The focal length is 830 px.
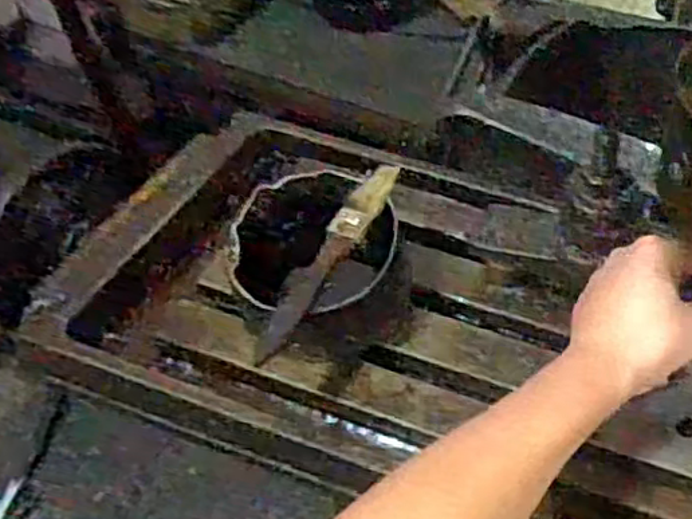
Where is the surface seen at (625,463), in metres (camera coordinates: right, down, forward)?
(0.155, 0.115, 0.444)

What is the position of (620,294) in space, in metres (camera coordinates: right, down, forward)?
(0.146, 0.019, 0.425)

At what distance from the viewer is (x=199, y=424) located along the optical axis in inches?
23.20

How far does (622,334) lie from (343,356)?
18.1cm

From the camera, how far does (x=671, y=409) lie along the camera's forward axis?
0.451m

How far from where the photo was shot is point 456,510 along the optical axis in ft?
1.060

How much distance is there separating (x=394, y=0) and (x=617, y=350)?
4.030 ft

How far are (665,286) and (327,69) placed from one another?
152.7 centimetres

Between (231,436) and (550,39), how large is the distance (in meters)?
0.418

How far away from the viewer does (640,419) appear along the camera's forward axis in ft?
1.483

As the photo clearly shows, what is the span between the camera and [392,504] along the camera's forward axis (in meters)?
0.317

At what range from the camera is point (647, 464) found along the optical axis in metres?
0.441

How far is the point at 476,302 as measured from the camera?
567mm

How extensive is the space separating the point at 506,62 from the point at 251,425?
14.52 inches

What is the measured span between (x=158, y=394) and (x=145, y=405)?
11 millimetres

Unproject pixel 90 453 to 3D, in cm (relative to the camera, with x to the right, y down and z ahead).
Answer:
(-14.0, 11.2, 54.4)

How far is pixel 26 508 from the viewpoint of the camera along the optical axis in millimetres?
515

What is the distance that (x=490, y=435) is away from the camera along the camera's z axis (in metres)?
0.353
